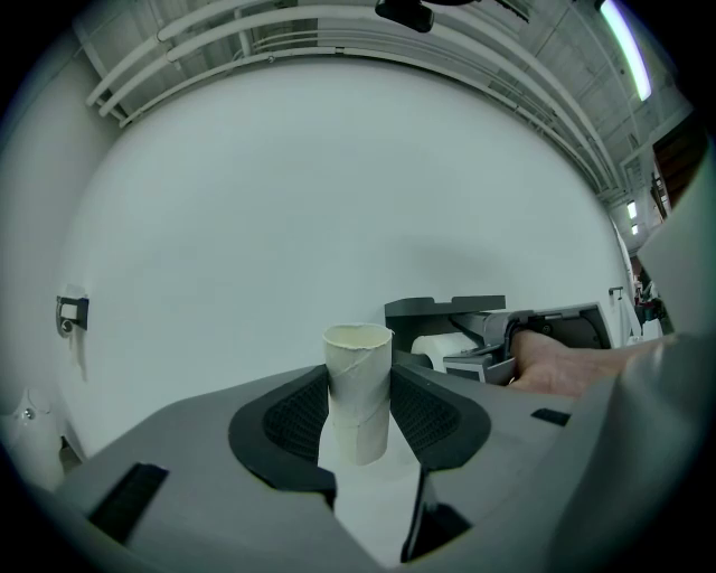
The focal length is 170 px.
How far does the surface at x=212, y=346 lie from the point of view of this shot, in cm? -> Around 24.0 cm.
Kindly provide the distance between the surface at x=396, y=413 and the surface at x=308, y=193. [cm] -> Around 35.3 cm.
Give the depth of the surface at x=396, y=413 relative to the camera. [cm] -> Around 8.5 cm.
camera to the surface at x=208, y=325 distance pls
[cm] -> Around 24.6 cm.
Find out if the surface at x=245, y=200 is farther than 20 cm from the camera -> Yes.
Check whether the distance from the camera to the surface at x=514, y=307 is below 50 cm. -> Yes.
